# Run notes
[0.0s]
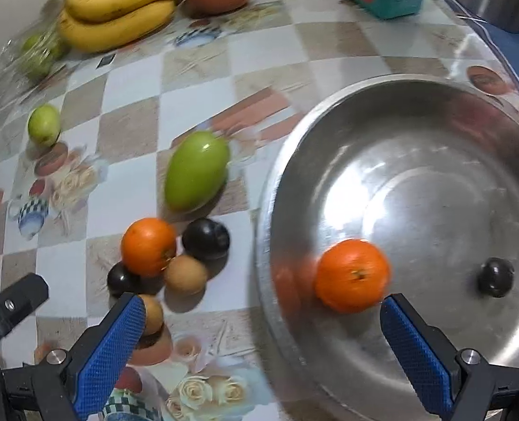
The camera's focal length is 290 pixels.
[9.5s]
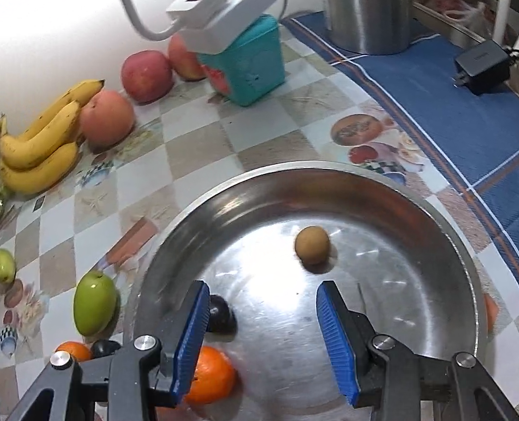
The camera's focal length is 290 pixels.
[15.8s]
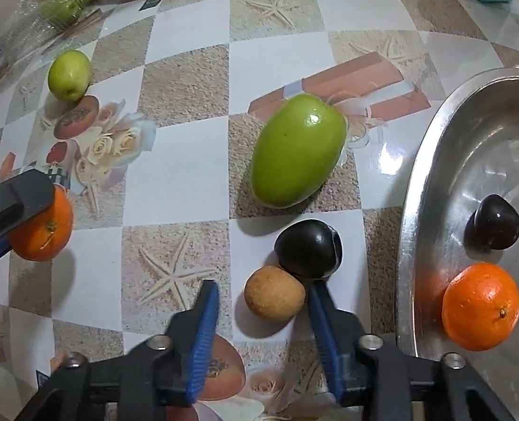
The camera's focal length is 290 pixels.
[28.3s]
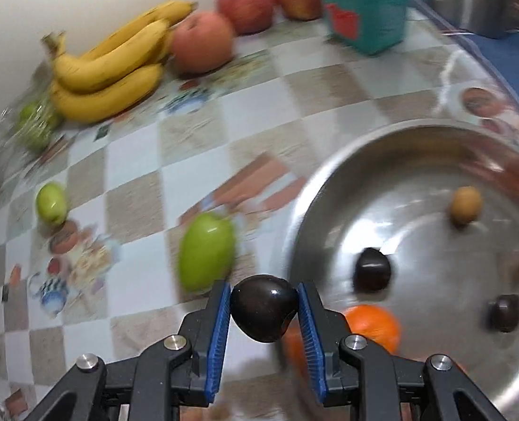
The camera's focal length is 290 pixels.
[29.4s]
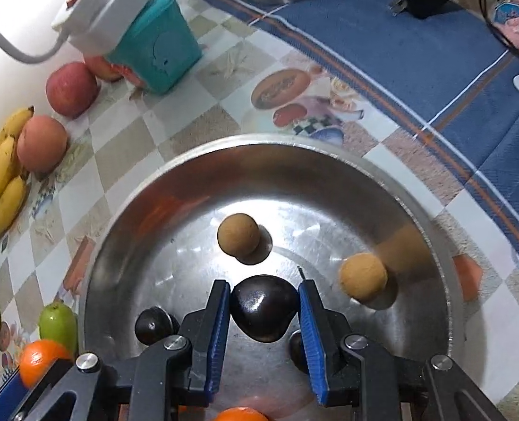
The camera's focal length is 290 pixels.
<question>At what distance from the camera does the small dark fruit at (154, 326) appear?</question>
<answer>16.3 centimeters.</answer>
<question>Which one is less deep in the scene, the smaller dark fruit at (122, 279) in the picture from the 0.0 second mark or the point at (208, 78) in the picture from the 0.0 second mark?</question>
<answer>The smaller dark fruit at (122, 279) in the picture from the 0.0 second mark.</answer>
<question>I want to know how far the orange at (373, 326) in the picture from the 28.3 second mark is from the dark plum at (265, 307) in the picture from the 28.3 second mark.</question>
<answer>6.8 centimeters.</answer>
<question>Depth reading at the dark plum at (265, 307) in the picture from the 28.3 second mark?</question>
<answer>11.0 centimeters.</answer>
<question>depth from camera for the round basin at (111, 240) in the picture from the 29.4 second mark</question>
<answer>18.6 centimeters.</answer>
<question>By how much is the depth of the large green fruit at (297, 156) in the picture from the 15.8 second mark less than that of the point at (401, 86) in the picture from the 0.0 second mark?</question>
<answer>5.5 centimeters.</answer>
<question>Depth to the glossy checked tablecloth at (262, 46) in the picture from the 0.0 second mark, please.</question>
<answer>23.8 centimeters.</answer>
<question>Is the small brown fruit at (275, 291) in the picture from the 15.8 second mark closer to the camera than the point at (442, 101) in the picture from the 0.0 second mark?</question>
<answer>Yep.</answer>
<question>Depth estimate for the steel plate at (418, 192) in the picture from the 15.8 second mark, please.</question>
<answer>10.2 centimeters.</answer>
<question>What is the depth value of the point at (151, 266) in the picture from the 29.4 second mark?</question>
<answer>20.0 centimeters.</answer>
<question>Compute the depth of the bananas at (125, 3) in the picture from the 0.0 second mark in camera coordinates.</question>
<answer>23.7 centimeters.</answer>
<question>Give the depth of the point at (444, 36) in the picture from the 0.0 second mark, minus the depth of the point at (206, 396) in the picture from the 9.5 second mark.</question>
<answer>7.6 centimeters.</answer>
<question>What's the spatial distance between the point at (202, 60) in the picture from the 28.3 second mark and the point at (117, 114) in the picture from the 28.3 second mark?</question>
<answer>12.6 centimeters.</answer>
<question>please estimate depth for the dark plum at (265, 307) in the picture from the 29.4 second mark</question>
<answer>10.8 centimeters.</answer>
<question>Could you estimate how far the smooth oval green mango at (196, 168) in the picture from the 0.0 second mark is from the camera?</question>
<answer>16.9 centimeters.</answer>
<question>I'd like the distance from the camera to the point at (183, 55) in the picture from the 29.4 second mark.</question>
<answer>25.9 centimeters.</answer>
